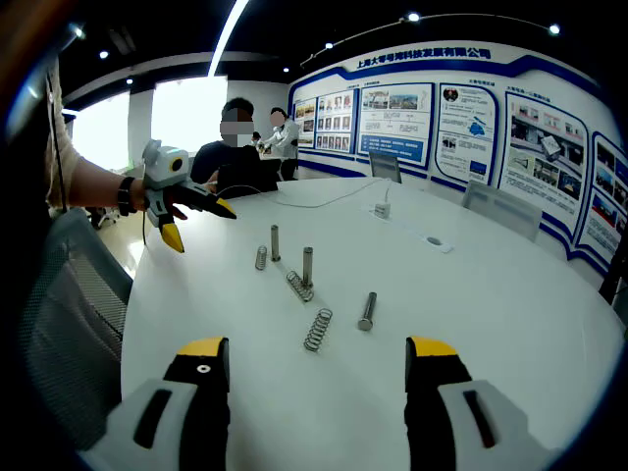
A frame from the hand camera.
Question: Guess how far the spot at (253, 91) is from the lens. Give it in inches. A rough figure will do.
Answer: 143 inches

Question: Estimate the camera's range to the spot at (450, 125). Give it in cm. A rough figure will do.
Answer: 156 centimetres

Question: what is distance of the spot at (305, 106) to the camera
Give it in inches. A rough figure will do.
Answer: 145 inches

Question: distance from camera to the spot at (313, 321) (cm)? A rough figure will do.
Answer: 22 centimetres

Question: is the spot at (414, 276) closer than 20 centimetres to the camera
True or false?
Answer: False

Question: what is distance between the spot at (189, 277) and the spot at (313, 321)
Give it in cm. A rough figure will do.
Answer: 20 centimetres

